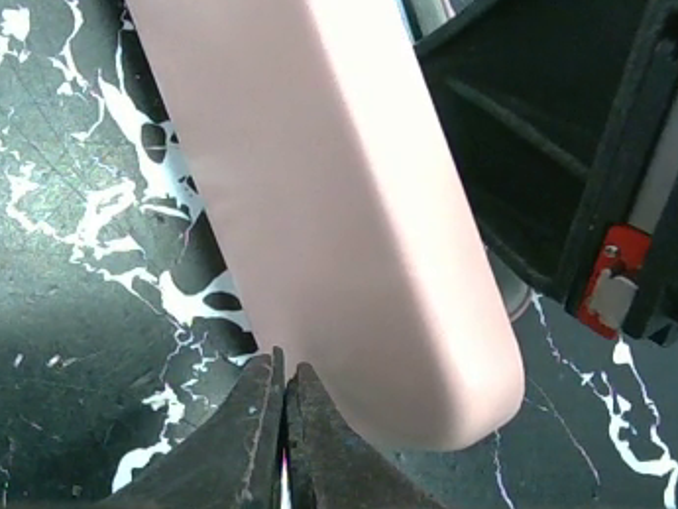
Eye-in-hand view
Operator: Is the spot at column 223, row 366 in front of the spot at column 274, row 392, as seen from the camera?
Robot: no
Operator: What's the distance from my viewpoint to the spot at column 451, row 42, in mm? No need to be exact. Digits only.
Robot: 161
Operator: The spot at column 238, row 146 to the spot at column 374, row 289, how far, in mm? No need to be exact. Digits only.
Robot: 42
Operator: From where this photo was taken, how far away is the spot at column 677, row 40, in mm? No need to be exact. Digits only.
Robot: 114
